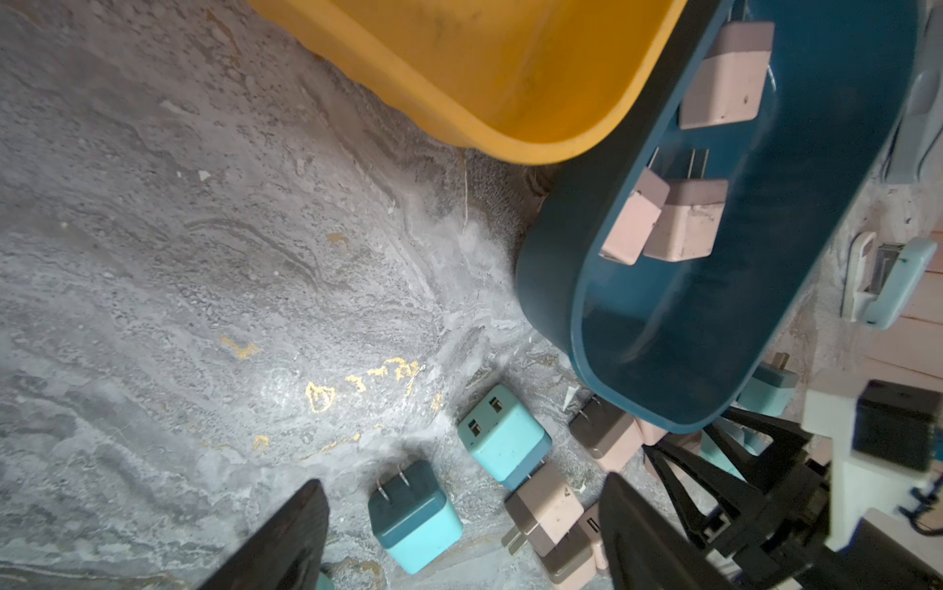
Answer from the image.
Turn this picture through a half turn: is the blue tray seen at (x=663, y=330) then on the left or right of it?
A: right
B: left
B
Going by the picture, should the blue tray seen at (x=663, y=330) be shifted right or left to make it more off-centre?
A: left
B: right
B
